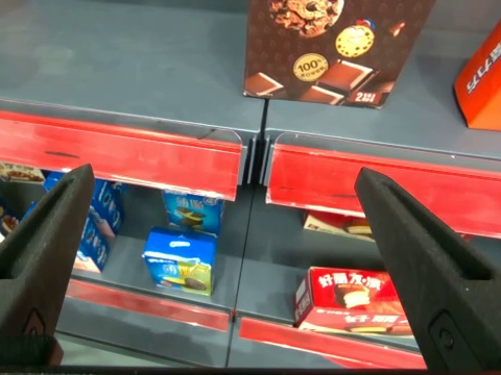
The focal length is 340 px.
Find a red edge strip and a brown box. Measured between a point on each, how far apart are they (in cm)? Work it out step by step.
Red edge strip: pixel (356, 354), depth ≈ 52.8 cm
Brown box: pixel (328, 46), depth ≈ 19.1 cm
Gap in the image plane ≈ 38.1 cm
Depth gap = 52.8 − 19.1 = 33.7 cm
Straight-line distance = √(gap in the image plane² + depth gap²) = √(38.1² + 33.7²) = 50.9 cm
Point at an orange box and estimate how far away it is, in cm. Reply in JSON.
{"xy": [498, 78], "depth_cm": 18.3}
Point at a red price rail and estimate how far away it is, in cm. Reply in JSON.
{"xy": [466, 168], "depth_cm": 19.3}
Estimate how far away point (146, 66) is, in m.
0.258
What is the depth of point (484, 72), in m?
0.194
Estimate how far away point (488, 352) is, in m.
0.066
